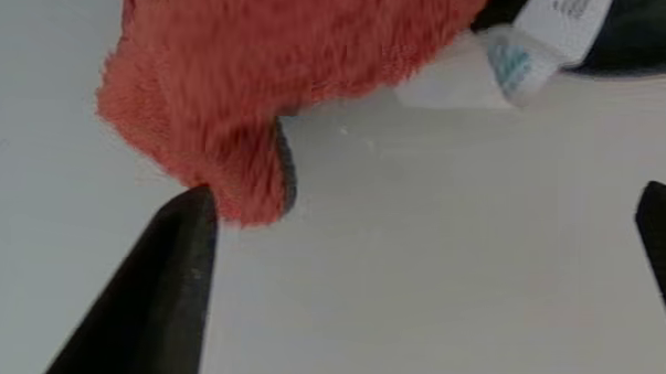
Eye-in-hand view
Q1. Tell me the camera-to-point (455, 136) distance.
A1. ~18.3 cm

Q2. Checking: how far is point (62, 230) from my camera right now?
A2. ~19.4 cm

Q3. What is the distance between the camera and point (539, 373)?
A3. ~21.0 cm

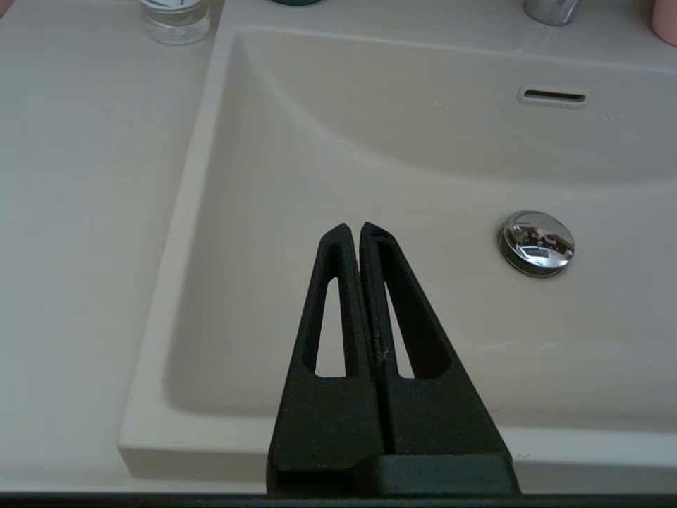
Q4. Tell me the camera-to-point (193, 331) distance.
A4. ~24.3 cm

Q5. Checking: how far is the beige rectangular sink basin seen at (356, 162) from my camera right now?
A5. ~45.4 cm

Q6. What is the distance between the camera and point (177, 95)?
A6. ~40.3 cm

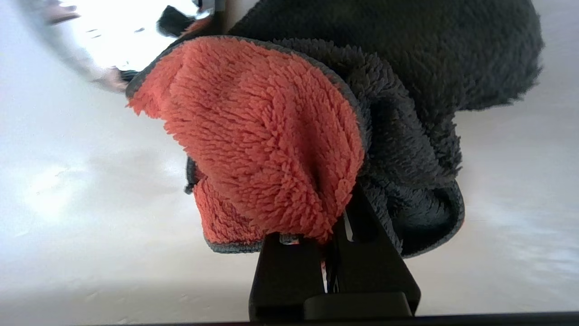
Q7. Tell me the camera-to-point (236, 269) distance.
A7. ~18.8 cm

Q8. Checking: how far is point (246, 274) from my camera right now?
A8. ~18.8 cm

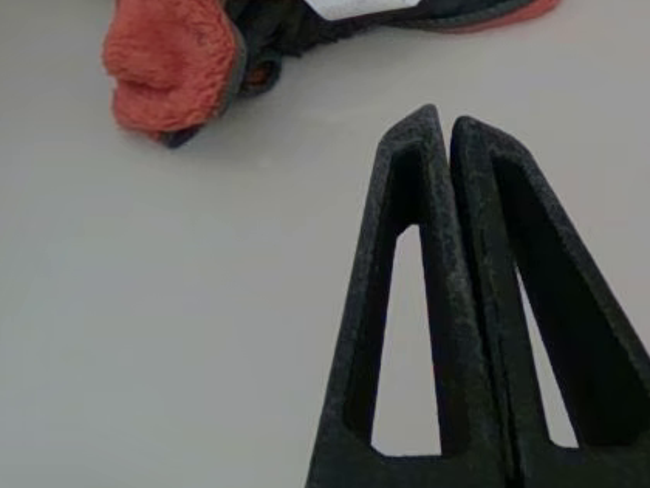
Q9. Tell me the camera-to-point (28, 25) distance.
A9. ~33.3 cm

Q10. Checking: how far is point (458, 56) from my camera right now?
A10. ~31.6 cm

